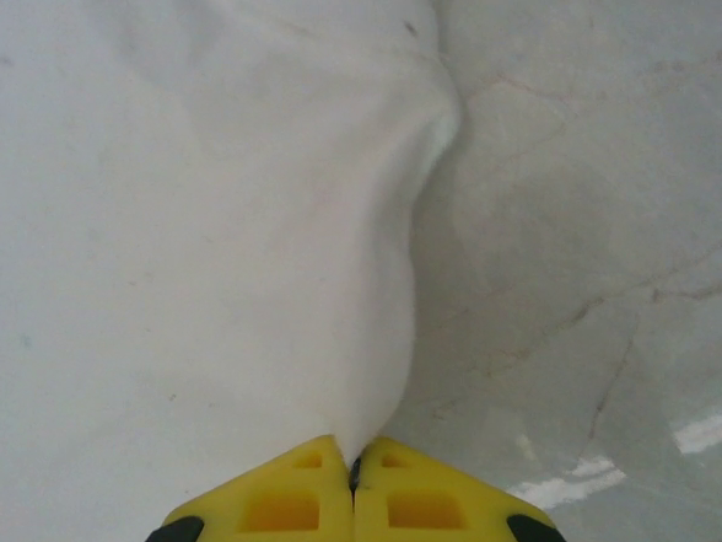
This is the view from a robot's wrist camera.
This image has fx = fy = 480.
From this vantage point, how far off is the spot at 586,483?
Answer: 0.132 meters from the camera.
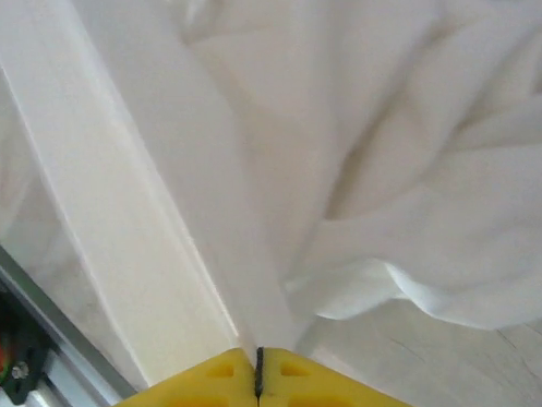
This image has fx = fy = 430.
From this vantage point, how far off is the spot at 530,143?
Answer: 0.171 meters from the camera.
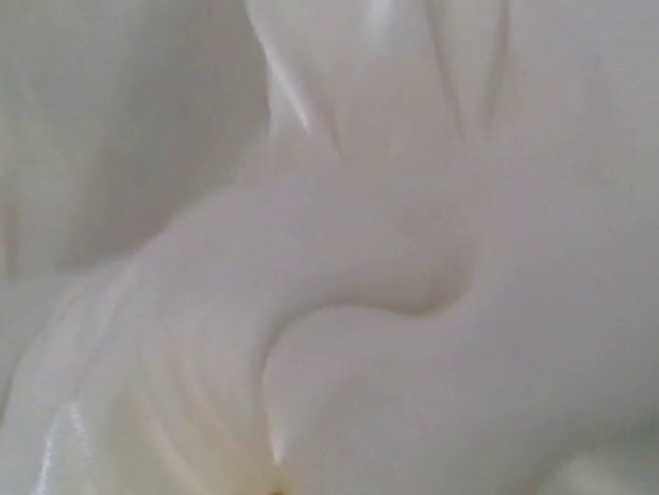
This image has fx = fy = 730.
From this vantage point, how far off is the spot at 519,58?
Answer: 0.229 meters from the camera.
